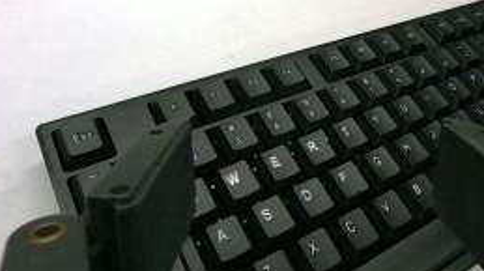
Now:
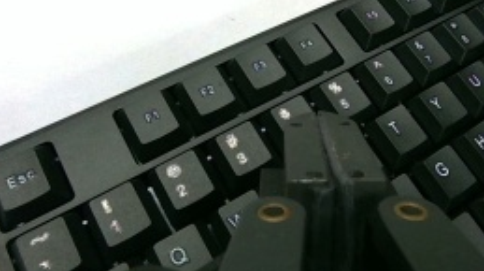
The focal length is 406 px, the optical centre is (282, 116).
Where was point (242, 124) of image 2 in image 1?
[239, 118]
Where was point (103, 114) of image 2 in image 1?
[141, 104]
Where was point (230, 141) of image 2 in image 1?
[230, 128]
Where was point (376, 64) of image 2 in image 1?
[335, 90]
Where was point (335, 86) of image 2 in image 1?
[305, 101]
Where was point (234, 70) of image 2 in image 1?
[235, 84]
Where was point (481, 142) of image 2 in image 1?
[405, 147]
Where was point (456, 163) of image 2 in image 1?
[388, 158]
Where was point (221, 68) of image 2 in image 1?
[226, 82]
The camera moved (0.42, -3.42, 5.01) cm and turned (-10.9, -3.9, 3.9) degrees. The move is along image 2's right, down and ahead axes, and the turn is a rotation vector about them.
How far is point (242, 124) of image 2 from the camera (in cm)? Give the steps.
Match in image 1: (239, 118)
Lens distortion: small
With the camera's turn undone = (239, 118) rotated by (10.9, 3.9, -3.9) degrees = (264, 42)
Disparity in y = 42 − 124 = -82 px
Pixels from centre = 42 − 116 = -74 px
Depth = (focal length × move down − pixels from centre × move ahead) ÷ disparity = (406 × (-3.42) − (-74) × 5.01) ÷ (-82) = (-1388.52 − (-370.74)) ÷ (-82) = -1017.78 ÷ (-82) = 12.4 cm
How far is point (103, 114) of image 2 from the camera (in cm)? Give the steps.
Match in image 1: (141, 104)
Lens distortion: small
With the camera's turn undone = (141, 104) rotated by (10.9, 3.9, -3.9) degrees = (166, 35)
Disparity in y = 35 − 114 = -79 px
Pixels from centre = 35 − 116 = -81 px
Depth = (focal length × move down − pixels from centre × move ahead) ÷ disparity = (406 × (-3.42) − (-81) × 5.01) ÷ (-79) = (-1388.52 − (-405.81)) ÷ (-79) = -982.71 ÷ (-79) = 12.4 cm
